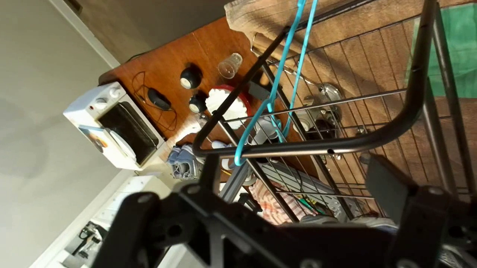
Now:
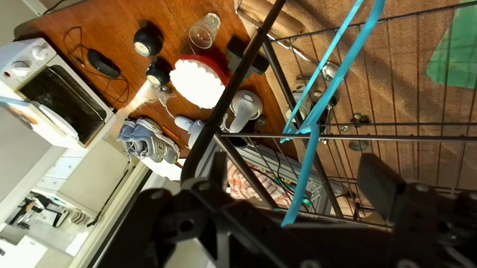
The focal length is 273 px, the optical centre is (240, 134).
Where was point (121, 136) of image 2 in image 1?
[169, 159]
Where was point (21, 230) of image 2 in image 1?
[80, 260]
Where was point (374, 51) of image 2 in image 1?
[360, 72]
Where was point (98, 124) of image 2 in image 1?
[152, 149]
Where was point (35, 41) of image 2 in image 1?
[112, 84]
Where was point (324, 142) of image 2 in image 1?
[338, 157]
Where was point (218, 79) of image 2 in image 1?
[241, 103]
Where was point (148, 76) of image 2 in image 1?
[190, 105]
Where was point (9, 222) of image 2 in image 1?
[71, 253]
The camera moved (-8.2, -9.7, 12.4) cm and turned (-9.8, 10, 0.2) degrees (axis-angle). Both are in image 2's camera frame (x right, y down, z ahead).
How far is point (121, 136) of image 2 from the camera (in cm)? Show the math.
Match in image 1: (169, 159)
Lens distortion: small
Corrected for the turn = (169, 159) rotated by (9.8, -10, -0.2) degrees = (115, 113)
Disparity in y = 113 - 136 = -23 px
Pixels from centre = 113 - 134 = -21 px
Depth = (focal length · move down - pixels from centre · move ahead) / disparity = (273 · (-9.7) - (-21) · 12.4) / (-23) = (-2648.1 - (-260.4)) / (-23) = -2387.7 / (-23) = 103.8 cm
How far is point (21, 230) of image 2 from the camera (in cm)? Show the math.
Match in image 1: (80, 260)
Lens distortion: small
Corrected for the turn = (80, 260) rotated by (9.8, -10, -0.2) degrees = (22, 219)
Disparity in y = 219 - 230 = -11 px
Pixels from centre = 219 - 134 = 85 px
Depth = (focal length · move down - pixels from centre · move ahead) / disparity = (273 · (-9.7) - 85 · 12.4) / (-11) = (-2648.1 - 1054) / (-11) = -3702.1 / (-11) = 336.6 cm
